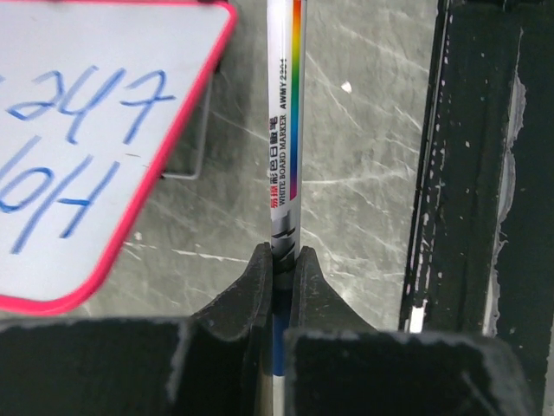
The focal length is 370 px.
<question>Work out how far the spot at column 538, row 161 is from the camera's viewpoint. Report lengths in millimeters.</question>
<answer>Approximately 302 millimeters.</answer>
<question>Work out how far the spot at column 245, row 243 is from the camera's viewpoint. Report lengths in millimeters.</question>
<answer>Approximately 354 millimeters.</answer>
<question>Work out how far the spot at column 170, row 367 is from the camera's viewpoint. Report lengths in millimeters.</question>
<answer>Approximately 32 millimeters.</answer>
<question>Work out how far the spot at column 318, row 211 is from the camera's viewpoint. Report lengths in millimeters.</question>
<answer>Approximately 342 millimeters.</answer>
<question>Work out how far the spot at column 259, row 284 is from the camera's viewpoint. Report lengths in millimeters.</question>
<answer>Approximately 100 millimeters.</answer>
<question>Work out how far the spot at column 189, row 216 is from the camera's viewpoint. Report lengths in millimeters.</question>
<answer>Approximately 365 millimeters.</answer>
